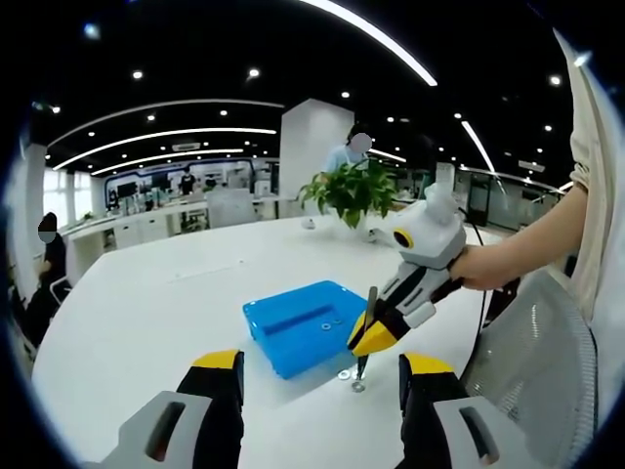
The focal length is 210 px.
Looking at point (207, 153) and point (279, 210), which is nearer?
point (279, 210)

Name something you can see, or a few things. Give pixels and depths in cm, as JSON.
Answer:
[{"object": "potted plant", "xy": [352, 191], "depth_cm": 69.8}, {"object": "tweezers", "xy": [371, 304], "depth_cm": 21.4}, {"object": "small washer", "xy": [358, 386], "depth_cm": 21.4}, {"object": "blue container", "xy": [293, 338], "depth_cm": 29.4}]

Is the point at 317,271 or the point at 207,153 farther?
the point at 207,153

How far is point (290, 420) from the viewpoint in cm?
16.5

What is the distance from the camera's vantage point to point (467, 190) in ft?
13.51

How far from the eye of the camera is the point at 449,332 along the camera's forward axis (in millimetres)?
298

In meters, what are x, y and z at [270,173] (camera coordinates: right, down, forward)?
(-1.373, -2.027, 4.806)

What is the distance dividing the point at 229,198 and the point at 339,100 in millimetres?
2702

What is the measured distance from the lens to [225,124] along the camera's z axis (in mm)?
3627

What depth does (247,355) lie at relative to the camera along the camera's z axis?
0.25 m

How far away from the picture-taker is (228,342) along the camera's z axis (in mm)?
273

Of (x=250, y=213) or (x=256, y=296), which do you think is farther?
(x=250, y=213)

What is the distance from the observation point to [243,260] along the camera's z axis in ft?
1.97

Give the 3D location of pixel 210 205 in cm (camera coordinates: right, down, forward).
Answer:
(-94.2, -39.8, 148.7)

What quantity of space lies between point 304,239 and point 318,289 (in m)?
0.49

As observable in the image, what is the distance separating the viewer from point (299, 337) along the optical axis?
0.975 feet

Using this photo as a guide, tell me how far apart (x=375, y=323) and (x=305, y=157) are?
3105mm

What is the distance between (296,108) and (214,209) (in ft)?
8.43
